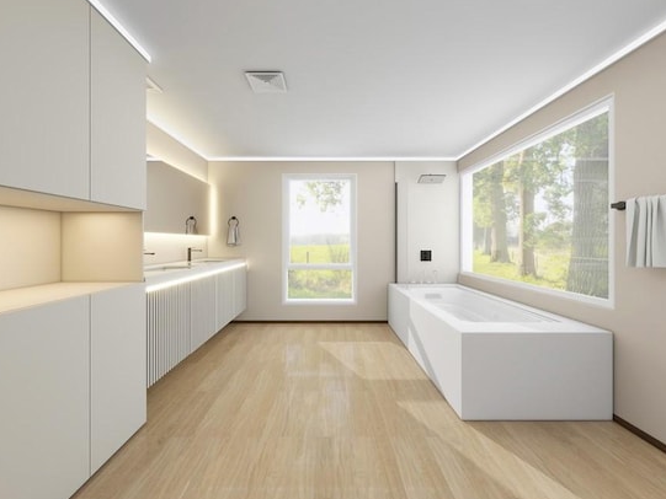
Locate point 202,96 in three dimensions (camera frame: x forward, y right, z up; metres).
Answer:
(3.05, -1.10, 1.29)

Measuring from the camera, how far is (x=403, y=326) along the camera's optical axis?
445 centimetres

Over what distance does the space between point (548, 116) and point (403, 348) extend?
2.76m

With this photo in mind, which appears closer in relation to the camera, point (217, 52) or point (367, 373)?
point (217, 52)

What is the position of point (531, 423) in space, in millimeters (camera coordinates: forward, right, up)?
(2551, 1343, -1180)

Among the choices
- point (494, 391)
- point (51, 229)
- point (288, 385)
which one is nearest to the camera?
point (51, 229)

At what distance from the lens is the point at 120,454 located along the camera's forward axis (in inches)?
82.4

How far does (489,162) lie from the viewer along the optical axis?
15.1 feet

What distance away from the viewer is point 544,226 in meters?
3.57

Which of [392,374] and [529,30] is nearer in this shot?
[529,30]

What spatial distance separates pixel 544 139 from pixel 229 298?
12.7 feet

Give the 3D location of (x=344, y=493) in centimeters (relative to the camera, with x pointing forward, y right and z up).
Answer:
(180, 5, -118)

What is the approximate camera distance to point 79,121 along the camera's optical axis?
1721 mm

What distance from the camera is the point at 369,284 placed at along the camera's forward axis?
18.1 feet

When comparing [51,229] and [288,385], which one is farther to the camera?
[288,385]

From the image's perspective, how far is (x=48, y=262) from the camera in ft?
6.97

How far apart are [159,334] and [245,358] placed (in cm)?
121

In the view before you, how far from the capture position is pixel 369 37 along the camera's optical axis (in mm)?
2197

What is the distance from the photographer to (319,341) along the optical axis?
454cm

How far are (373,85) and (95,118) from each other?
1.95 metres

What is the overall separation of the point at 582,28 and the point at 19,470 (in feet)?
11.4

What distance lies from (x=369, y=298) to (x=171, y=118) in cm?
352

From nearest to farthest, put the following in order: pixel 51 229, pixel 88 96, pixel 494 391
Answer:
1. pixel 88 96
2. pixel 51 229
3. pixel 494 391
